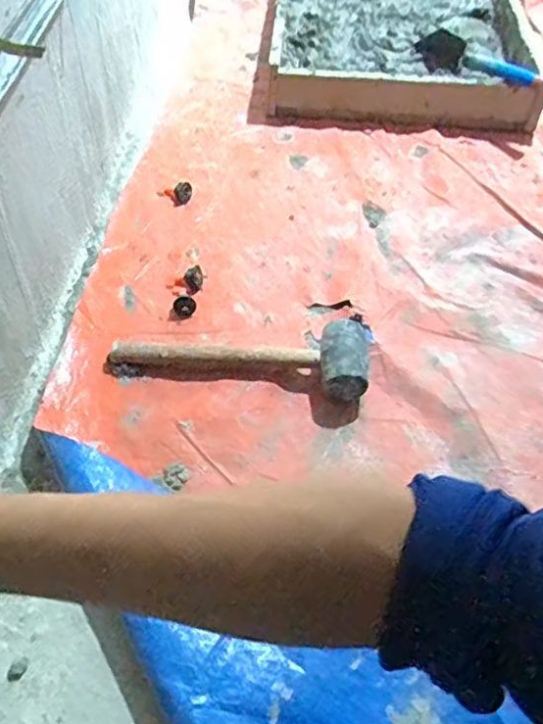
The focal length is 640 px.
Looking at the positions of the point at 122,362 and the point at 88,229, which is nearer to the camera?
the point at 122,362

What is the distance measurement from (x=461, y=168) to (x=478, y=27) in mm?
618

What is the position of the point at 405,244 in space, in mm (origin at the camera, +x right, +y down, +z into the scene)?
(223, -197, 1075)

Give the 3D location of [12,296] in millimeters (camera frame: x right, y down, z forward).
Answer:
(-306, -78, 738)

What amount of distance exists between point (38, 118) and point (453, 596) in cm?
73.1

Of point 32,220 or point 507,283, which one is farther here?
point 507,283

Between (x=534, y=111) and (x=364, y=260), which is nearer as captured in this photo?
(x=364, y=260)

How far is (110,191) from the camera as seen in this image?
1.086 m

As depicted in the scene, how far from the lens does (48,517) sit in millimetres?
297

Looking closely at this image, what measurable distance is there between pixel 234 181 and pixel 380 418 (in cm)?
54.7

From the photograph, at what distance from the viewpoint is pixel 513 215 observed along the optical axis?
3.794 ft

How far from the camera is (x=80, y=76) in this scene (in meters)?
0.931

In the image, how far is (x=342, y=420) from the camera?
32.61 inches

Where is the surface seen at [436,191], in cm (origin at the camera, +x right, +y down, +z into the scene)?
(30.1, -31.2, 117.8)

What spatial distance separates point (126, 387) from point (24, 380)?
128mm

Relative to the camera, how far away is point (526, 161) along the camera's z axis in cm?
127.9

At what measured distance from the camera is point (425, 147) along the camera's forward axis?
1248 mm

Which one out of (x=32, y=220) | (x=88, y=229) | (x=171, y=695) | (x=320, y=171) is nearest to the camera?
(x=171, y=695)

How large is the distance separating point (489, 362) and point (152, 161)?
688 millimetres

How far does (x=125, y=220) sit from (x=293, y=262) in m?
0.286

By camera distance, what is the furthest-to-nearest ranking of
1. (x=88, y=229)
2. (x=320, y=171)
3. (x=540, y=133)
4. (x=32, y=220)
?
1. (x=540, y=133)
2. (x=320, y=171)
3. (x=88, y=229)
4. (x=32, y=220)

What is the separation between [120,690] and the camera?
1.989ft

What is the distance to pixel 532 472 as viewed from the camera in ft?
2.645
